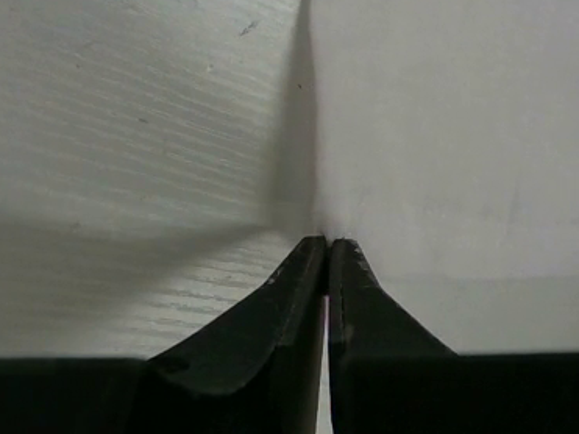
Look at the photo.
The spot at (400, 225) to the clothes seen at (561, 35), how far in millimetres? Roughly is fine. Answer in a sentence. The segment joining the spot at (400, 225) and the clothes seen at (561, 35) has a length of 79 mm.
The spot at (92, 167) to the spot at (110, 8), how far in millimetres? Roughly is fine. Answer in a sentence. The segment joining the spot at (92, 167) and the spot at (110, 8) has a length of 34 mm.
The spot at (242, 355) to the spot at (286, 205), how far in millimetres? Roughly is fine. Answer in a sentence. The segment joining the spot at (242, 355) and the spot at (286, 205) has a length of 83 mm.
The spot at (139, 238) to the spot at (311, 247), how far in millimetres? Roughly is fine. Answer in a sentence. The segment joining the spot at (139, 238) and the spot at (311, 247) has a length of 41 mm.
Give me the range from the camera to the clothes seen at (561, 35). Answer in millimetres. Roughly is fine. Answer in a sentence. From the viewpoint of this photo, the clothes seen at (561, 35) is 181 mm away.
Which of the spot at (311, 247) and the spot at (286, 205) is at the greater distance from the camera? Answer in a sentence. Looking at the spot at (311, 247) and the spot at (286, 205), the one further back is the spot at (286, 205).
